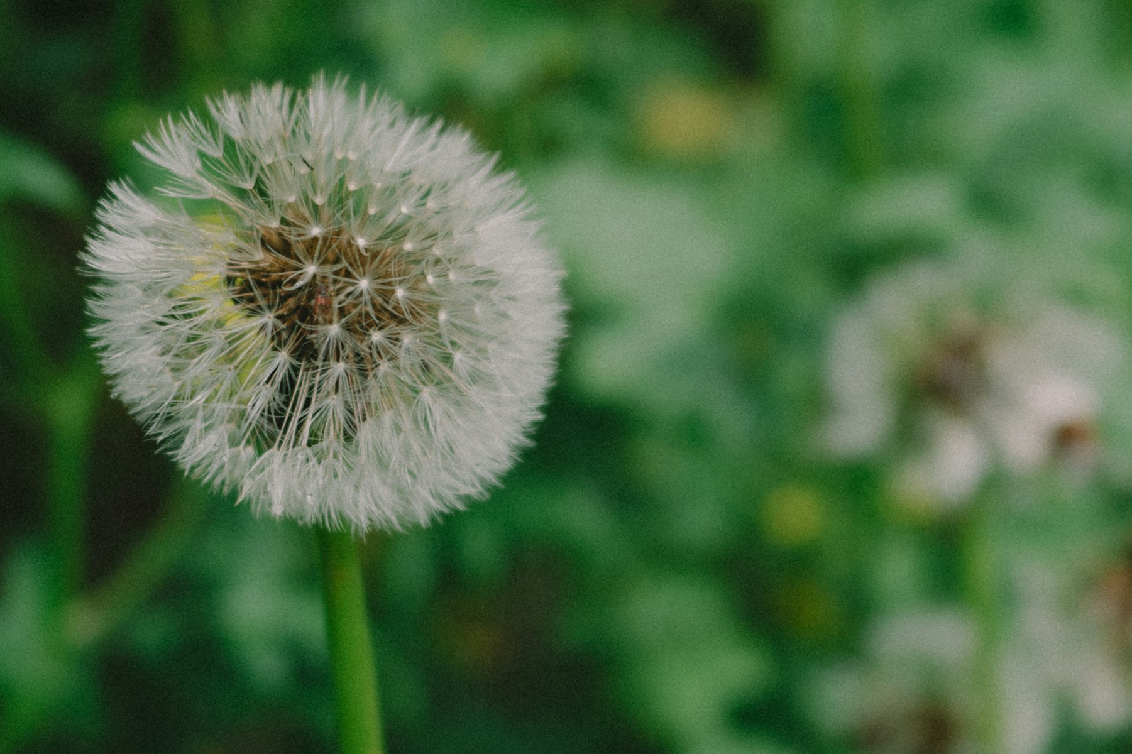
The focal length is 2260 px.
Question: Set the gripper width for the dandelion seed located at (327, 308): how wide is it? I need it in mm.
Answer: 42 millimeters

